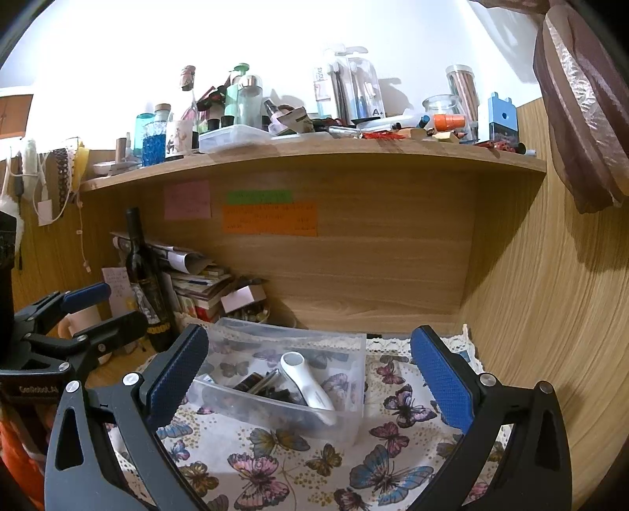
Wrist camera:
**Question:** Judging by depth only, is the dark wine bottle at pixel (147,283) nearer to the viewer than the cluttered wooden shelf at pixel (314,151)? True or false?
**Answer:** false

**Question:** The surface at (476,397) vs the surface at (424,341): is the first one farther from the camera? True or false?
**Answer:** false

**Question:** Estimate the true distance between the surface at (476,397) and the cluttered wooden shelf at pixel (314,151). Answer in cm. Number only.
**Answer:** 23.1

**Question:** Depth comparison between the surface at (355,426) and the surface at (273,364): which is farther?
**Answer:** surface at (273,364)

